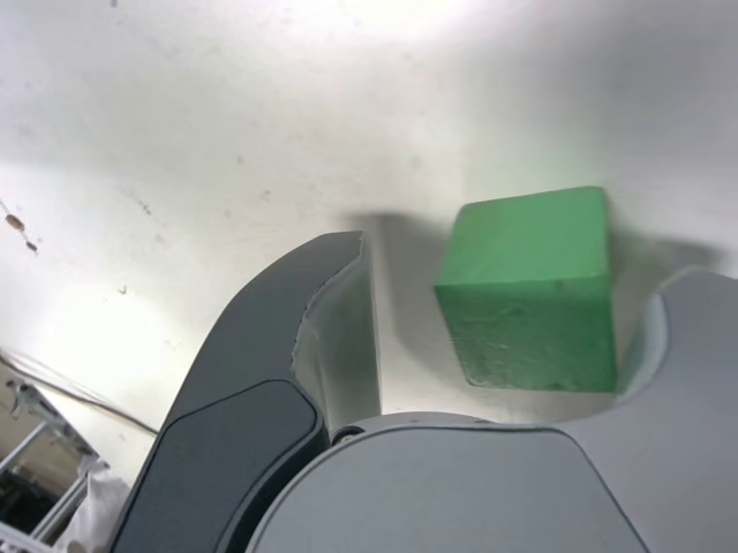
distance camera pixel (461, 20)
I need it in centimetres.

approx. 10.8 centimeters

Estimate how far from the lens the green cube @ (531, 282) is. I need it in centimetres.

approx. 9.9 centimeters

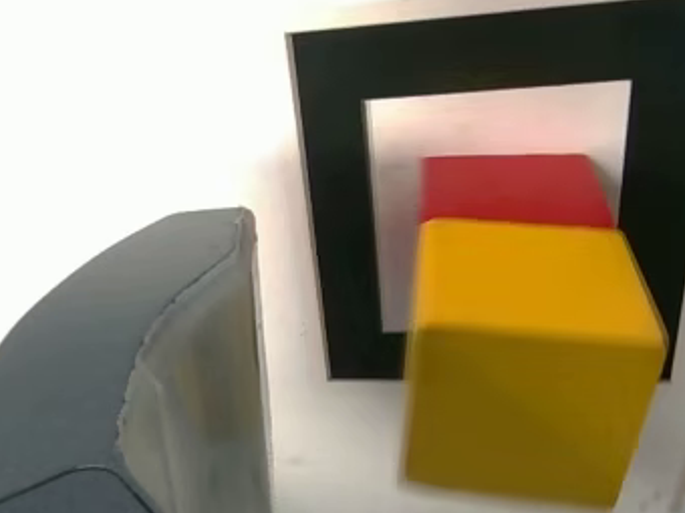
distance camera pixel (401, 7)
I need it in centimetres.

approx. 19.0 centimeters

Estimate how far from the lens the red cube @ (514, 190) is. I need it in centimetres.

approx. 18.7 centimeters

